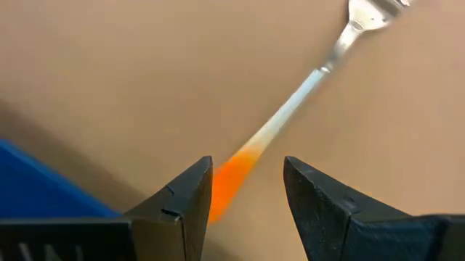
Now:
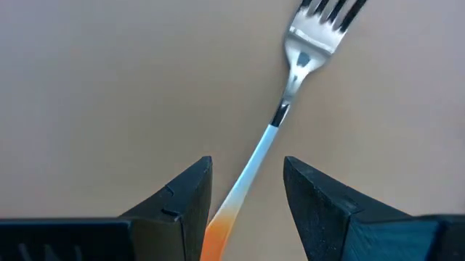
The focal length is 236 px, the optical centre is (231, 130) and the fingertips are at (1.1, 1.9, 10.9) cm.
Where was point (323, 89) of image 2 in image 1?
[378, 56]
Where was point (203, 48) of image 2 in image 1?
out of view
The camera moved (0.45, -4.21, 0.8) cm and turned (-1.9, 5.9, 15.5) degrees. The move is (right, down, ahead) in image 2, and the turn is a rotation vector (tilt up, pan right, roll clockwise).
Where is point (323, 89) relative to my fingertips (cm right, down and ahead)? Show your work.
In image 1: (378, 56)
Lens distortion: small
With the camera's turn undone = (378, 56) rotated by (1.9, -5.9, -15.5) degrees = (324, 19)
Disparity in y = 19 − 89 = -70 px
Pixels from centre = 19 − 130 = -111 px
Depth = (focal length × move down − pixels from centre × move ahead) / disparity = (236 × (-4.21) − (-111) × 0.8) / (-70) = (-993.56 − (-88.8)) / (-70) = -904.76 / (-70) = 12.9 cm
Right of the camera = (x − centre x) × depth / focal length = (323 − 231) × 12.9 / 236 = 5.0 cm
Down from the camera = (y − centre y) × depth / focal length = (89 − 130) × 12.9 / 236 = -2.2 cm
From the fingertips = (right, down, depth) − fingertips = (5.0, -2.2, 12.9) − (1.1, 1.9, 10.9) = (3.9, -4.1, 2.0) cm
Would closing now pinch that exact spot? no
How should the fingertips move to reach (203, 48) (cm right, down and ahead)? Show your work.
In image 1: out of view, so can't triangulate
Depth by eye ≈ 11.9 cm
Right of the camera = (x − centre x) × depth / focal length = (203 − 231) × 11.9 / 236 = -1.4 cm
Down from the camera = (y − centre y) × depth / focal length = (48 − 130) × 11.9 / 236 = -4.1 cm
From the fingertips = (right, down, depth) − fingertips = (-1.4, -4.1, 11.9) − (1.1, 1.9, 10.9) = (-2.5, -6.0, 1.0) cm
Would closing now pinch that exact spot? no
